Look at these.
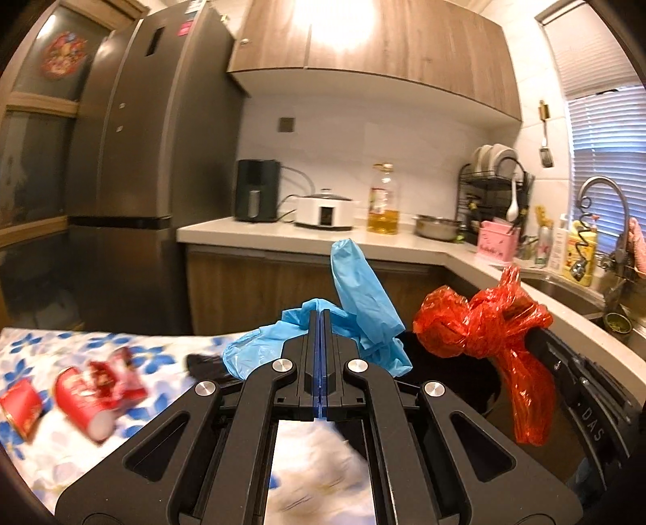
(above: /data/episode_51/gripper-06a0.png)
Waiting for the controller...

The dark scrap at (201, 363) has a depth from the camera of 0.307 meters.
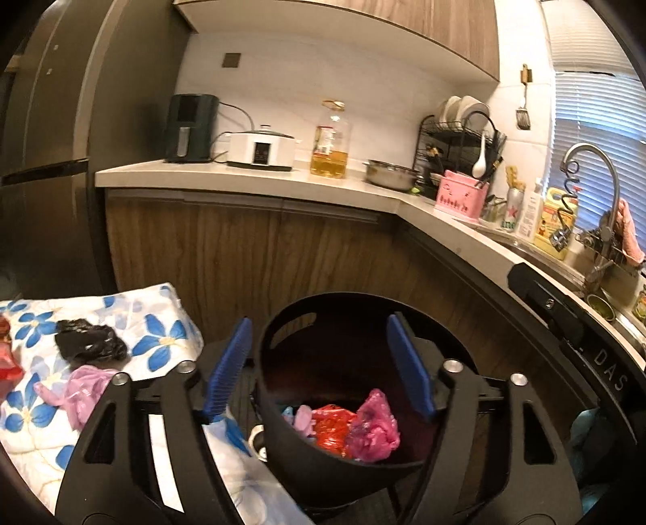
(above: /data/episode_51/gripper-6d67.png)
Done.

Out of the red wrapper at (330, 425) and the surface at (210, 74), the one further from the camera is the surface at (210, 74).
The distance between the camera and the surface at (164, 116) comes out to 0.859 meters.
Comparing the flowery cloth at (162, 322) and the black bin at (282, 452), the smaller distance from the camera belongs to the black bin.
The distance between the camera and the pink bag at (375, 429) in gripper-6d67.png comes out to 0.270 meters.
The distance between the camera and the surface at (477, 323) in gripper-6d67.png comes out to 0.379 meters.
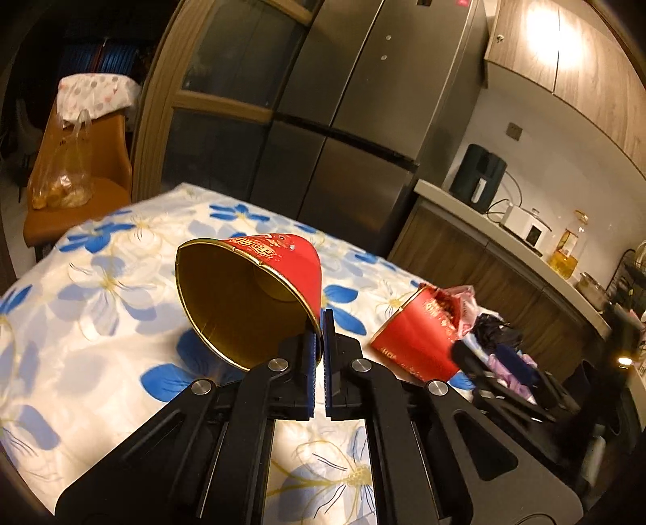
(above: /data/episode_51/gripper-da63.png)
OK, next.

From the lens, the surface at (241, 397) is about 0.061 meters away.
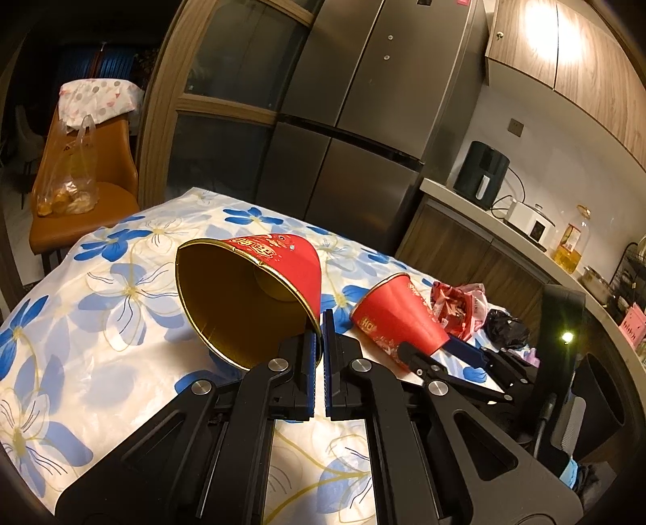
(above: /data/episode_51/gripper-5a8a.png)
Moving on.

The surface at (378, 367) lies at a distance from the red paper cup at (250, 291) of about 0.110 meters.
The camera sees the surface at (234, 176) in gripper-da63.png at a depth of 1.153 meters.
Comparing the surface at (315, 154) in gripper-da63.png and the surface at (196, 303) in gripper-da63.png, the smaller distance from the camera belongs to the surface at (196, 303) in gripper-da63.png.
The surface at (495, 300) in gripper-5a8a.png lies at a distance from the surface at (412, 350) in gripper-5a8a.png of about 0.820 meters.
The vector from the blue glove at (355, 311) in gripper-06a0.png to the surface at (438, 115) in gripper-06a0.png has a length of 1.529 meters.
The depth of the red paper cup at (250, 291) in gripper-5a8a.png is 0.163 meters.
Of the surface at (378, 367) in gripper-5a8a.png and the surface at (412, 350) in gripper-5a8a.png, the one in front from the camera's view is the surface at (378, 367) in gripper-5a8a.png.
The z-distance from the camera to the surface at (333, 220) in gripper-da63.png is 0.935 meters.
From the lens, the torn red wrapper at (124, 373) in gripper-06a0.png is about 0.217 meters away.
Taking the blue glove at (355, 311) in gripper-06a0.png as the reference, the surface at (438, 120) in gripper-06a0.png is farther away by 1.056 meters.
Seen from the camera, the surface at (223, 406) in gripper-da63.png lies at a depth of 0.063 meters.
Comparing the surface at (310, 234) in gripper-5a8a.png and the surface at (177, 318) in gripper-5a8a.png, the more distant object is the surface at (310, 234) in gripper-5a8a.png.
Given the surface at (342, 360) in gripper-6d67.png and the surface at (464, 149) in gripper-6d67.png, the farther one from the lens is the surface at (464, 149) in gripper-6d67.png.
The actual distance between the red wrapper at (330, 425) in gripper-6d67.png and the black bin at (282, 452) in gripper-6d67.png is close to 0.204 meters.
